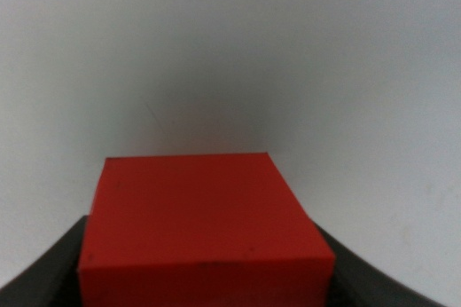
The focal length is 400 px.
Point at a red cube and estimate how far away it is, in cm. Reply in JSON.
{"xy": [204, 241], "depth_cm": 9.0}
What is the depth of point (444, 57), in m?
0.131
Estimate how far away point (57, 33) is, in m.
0.125
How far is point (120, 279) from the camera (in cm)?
8.3
